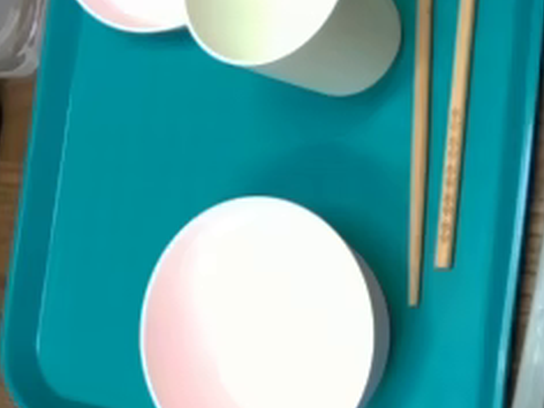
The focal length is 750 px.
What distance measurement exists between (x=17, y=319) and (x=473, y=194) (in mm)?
282

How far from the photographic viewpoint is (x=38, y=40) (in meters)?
0.492

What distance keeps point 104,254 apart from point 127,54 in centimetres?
11.8

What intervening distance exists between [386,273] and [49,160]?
0.759 ft

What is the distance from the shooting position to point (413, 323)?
1.102 ft

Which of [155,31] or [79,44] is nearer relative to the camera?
[155,31]

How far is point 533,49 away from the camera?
31.0 cm

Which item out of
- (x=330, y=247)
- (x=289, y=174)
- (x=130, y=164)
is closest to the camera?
(x=330, y=247)

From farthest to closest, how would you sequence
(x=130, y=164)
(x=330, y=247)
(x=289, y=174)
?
1. (x=130, y=164)
2. (x=289, y=174)
3. (x=330, y=247)

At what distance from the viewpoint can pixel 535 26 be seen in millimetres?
311

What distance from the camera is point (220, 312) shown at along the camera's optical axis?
14.49 inches

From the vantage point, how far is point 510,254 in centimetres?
30.5

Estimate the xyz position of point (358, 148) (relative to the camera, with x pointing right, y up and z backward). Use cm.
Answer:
(4.3, 2.7, -36.4)

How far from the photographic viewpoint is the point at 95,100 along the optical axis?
46.6cm

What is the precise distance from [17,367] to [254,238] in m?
0.190

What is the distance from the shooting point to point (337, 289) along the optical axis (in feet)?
1.133

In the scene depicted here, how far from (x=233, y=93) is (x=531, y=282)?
19.0cm

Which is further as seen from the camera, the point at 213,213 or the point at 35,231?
the point at 35,231

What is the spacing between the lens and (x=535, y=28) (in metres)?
0.310

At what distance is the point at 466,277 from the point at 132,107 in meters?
0.225

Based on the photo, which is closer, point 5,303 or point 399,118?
point 399,118

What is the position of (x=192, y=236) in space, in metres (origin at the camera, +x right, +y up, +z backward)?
(-0.035, -0.015, -0.350)

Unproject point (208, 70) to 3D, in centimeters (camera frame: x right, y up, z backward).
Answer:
(-3.3, 7.3, -42.2)
